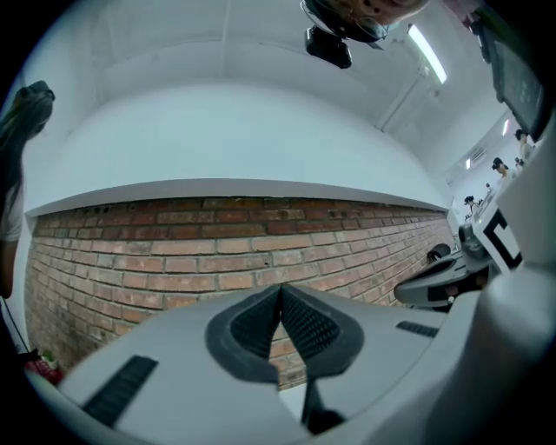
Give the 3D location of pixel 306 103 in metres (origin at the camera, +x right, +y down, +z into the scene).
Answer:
(0.194, -0.843, 0.740)

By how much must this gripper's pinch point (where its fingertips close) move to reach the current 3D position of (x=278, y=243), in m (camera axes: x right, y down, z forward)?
(-0.010, 0.025, 0.350)

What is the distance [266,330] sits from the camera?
8.6 cm

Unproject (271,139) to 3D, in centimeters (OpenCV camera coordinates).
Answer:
(-3.0, -32.8, 47.2)

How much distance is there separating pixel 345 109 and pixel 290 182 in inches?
51.91

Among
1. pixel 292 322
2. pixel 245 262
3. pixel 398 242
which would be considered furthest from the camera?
pixel 398 242

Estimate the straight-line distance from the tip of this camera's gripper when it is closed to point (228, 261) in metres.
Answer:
0.337

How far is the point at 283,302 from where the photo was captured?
9.9cm

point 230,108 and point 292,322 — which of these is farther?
point 230,108

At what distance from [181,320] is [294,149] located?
1.846 feet

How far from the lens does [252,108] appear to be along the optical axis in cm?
54.7

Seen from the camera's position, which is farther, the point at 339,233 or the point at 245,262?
the point at 339,233

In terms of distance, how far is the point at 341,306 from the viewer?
0.225ft

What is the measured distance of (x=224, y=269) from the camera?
1.242ft

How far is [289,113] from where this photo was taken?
60.6cm

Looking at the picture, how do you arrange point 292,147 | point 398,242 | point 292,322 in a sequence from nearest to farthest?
point 292,322
point 292,147
point 398,242

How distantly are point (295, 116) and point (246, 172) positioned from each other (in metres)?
0.528

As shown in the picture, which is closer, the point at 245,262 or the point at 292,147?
the point at 245,262

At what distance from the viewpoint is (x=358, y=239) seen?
1.850 ft

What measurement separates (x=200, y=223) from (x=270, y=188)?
276mm

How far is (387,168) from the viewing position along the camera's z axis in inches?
27.68

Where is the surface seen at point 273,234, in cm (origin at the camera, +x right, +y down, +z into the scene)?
(-2.1, 4.5, 47.1)

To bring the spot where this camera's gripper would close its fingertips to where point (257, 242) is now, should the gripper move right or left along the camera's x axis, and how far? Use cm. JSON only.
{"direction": "left", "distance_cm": 8.2}

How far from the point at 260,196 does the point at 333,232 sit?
34.5 centimetres

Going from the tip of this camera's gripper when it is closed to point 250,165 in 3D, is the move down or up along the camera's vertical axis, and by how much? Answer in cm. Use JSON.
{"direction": "up", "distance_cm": 23.3}

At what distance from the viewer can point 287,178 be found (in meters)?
0.415

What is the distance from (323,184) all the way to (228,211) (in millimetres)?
365
